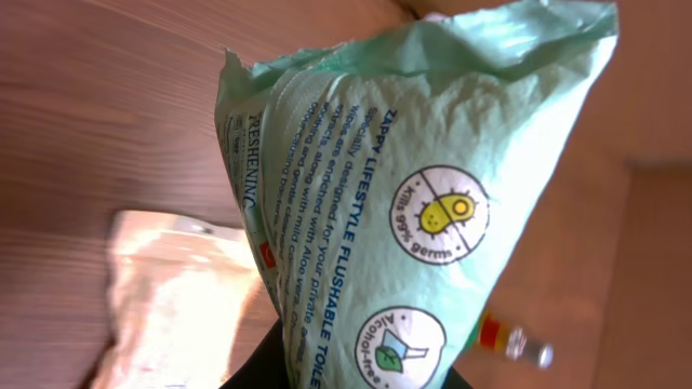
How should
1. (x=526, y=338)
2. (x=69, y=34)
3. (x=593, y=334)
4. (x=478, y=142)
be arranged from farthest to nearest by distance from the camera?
1. (x=593, y=334)
2. (x=526, y=338)
3. (x=69, y=34)
4. (x=478, y=142)

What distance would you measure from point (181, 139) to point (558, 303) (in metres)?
0.86

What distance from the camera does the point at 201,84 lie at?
364 mm

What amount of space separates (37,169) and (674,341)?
1222 mm

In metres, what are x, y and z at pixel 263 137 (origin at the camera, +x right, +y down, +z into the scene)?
(-0.018, -0.012, 0.076)

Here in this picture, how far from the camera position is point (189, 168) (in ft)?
1.20

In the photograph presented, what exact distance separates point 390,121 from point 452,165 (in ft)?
0.04

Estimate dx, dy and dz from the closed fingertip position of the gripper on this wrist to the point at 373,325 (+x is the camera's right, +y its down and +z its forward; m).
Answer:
(0.005, -0.011, -0.035)

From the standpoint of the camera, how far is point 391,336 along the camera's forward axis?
0.195 feet

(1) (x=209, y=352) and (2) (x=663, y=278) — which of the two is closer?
(1) (x=209, y=352)

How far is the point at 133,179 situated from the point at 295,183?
0.33 metres

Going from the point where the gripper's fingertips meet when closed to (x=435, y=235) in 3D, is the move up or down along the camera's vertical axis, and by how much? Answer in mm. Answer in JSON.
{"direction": "up", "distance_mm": 27}

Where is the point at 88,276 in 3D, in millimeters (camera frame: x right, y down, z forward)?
(-242, 75, 325)

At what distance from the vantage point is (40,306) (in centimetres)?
30.8

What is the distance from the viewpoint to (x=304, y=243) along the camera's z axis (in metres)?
0.07

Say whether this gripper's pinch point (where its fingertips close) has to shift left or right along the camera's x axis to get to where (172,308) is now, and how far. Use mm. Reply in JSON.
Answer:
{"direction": "left", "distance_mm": 166}

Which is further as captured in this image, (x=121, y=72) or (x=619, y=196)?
(x=619, y=196)

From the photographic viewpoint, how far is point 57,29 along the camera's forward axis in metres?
0.30

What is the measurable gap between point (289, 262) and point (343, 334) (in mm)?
17

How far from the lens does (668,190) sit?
878 millimetres

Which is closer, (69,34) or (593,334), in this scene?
(69,34)

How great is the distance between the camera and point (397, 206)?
0.202 ft

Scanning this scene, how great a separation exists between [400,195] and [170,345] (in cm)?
35.7

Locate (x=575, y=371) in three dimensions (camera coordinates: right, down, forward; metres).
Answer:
(0.584, 0.449, 0.887)

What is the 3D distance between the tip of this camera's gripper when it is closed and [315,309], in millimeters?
35

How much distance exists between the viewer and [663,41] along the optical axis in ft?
1.44

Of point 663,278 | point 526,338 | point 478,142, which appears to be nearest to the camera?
point 478,142
